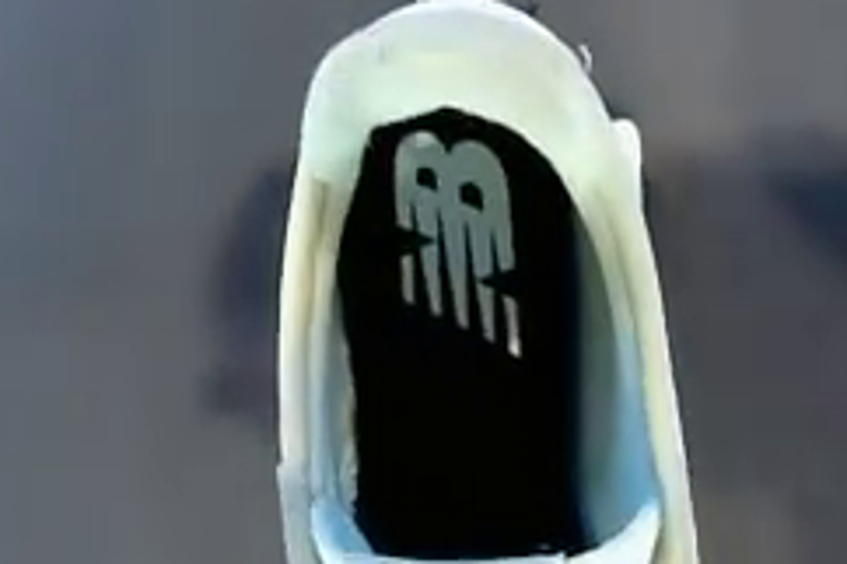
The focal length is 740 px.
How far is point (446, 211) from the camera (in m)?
0.18
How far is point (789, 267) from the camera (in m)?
0.22
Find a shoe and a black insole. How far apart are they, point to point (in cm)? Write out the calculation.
Shoe: at (477, 373), depth ≈ 18.5 cm
Black insole: at (460, 267), depth ≈ 18.3 cm
Gap in the image plane ≈ 2.7 cm
Depth gap = 18.5 - 18.3 = 0.2 cm
Straight-line distance = sqrt(gap in the image plane^2 + depth gap^2) = sqrt(2.7^2 + 0.2^2) = 2.7 cm
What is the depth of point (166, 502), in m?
0.23
